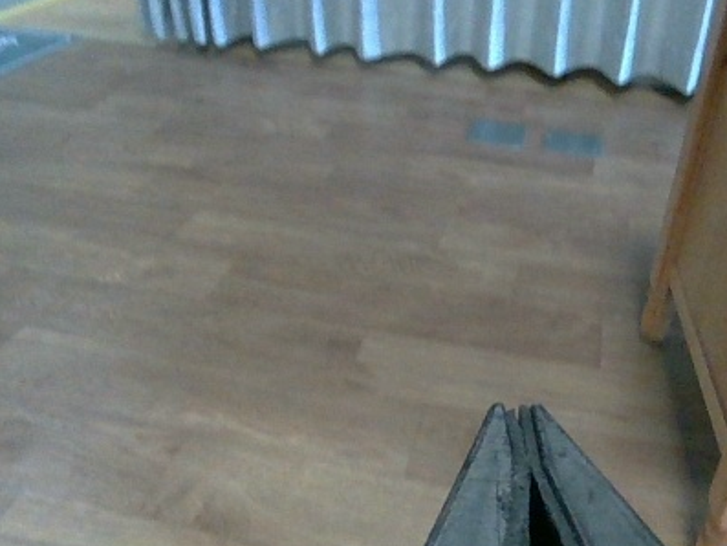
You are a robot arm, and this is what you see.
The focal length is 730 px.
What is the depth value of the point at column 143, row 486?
Maybe 78.8 centimetres.
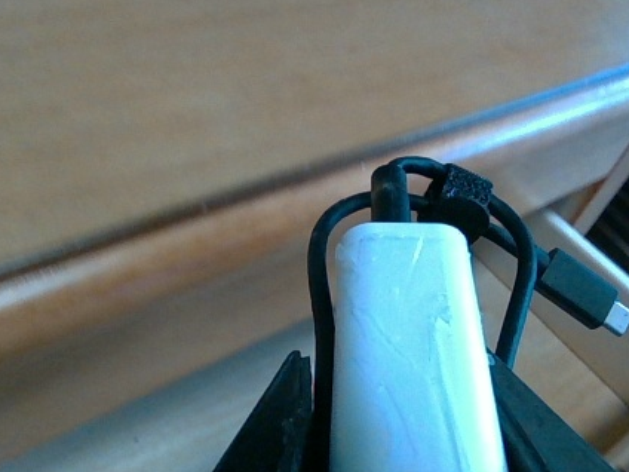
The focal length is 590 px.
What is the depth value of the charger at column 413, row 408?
Maybe 7.1 centimetres.
